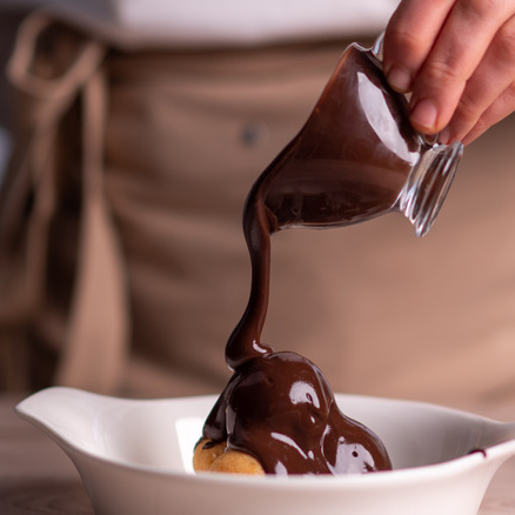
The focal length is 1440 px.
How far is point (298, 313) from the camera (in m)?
0.842
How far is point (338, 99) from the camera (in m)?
0.539
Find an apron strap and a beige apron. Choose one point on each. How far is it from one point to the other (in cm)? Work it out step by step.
Apron strap: at (37, 213), depth ≈ 84.9 cm
Beige apron: at (336, 298), depth ≈ 84.2 cm
Offset across the image ≈ 18.3 cm
Depth offset = 84.9 − 84.2 = 0.7 cm
Straight-line distance = √(offset across the image² + depth offset²) = √(18.3² + 0.7²) = 18.3 cm
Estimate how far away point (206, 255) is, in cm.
85.1
